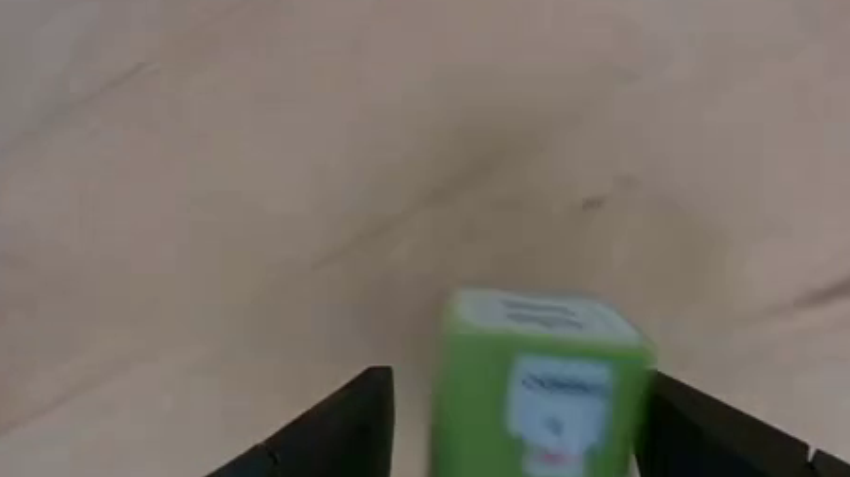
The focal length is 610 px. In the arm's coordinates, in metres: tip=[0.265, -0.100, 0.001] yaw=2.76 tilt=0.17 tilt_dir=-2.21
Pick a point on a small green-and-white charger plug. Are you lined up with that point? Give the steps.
Small green-and-white charger plug: at (536, 434)
Where the gripper would land: (493, 394)
Gap right in the image ≈ 0.003 m
Gap up in the image ≈ 0.004 m
Image right, in the arm's axes = (cos(yaw), sin(yaw)) = (cos(2.76), sin(2.76)) = (-0.928, 0.372)
Image up, in the arm's axes = (-sin(yaw), cos(yaw)) = (-0.372, -0.928)
Move = gap right · image right + gap up · image up = 0.003 · (-0.928, 0.372) + 0.004 · (-0.372, -0.928) = (-0.004, -0.003) m
Goal = tip + move = (0.265, -0.100) + (-0.004, -0.003) = (0.261, -0.103) m
Length of the move = √((-0.004)² + (-0.003)²) = 0.005 m
Lined up (within 0.02 m)? 0.005 < 0.02, so yes
